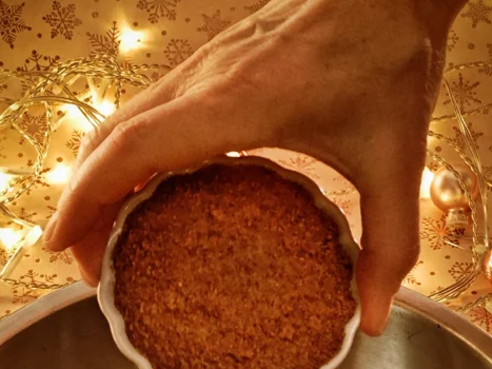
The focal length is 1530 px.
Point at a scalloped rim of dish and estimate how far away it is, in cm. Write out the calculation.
Pixel: (120, 325)
Edge pixels: (107, 321), (358, 251)
Span in pixels = √((358 − 107)² + (321 − 251)²) = 261 px
Actual span ≈ 9.9 cm
Depth = focal length × actual span / span in pixels = 1530 × 9.9 / 261 = 58.0 cm
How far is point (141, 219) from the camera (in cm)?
58.0
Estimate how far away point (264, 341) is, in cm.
58.1
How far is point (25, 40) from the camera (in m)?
0.851
